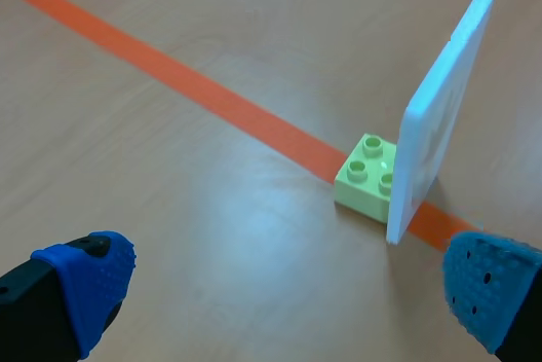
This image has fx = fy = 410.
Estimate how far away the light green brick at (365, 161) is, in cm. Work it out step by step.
Real size ~ 3.7 cm
Edges: (359, 211), (369, 134)
Size in the image = sqrt((369 - 359)**2 + (211 - 134)**2) = 78 px
Depth = focal length * real size / size in the image = 410 * 3.7 / 78 = 19.4 cm
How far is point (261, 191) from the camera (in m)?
0.21
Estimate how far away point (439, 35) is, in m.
0.24
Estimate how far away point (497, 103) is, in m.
0.22
